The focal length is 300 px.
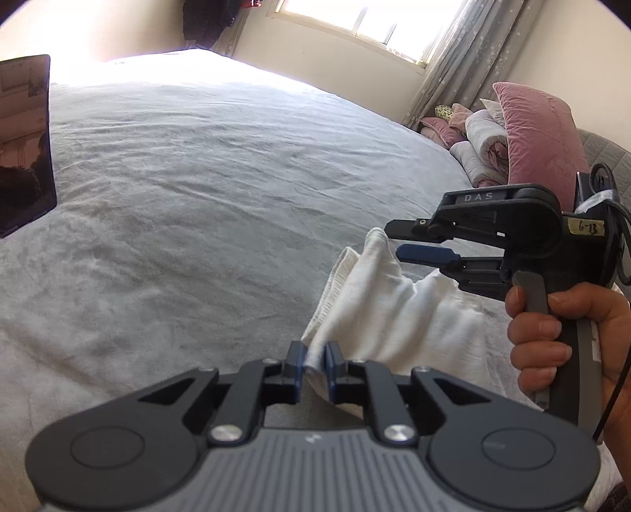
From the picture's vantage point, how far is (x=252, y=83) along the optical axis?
87.6 centimetres

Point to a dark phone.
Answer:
(24, 145)

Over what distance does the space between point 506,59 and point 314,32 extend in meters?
1.68

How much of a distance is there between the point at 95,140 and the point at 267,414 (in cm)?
41.1

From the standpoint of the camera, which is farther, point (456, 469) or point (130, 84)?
point (130, 84)

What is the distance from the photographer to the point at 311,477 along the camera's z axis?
48mm

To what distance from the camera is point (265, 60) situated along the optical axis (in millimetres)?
1995

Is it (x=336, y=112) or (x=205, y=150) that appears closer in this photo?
(x=205, y=150)

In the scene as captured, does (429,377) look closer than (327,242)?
Yes

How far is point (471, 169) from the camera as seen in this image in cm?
105.0

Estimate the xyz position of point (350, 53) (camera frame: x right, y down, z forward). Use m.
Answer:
(0.312, -1.871, 1.927)

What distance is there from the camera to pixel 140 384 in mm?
140

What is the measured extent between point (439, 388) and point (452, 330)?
0.18 meters

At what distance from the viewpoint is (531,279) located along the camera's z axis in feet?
0.51

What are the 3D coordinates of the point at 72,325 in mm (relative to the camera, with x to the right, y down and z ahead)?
(-153, 31, 140)

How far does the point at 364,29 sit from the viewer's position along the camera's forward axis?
1.86 m

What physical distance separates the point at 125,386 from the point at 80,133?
39.8 cm

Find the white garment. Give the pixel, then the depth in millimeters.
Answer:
(398,303), 233 millimeters

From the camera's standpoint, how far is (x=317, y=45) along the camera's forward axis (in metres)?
1.90
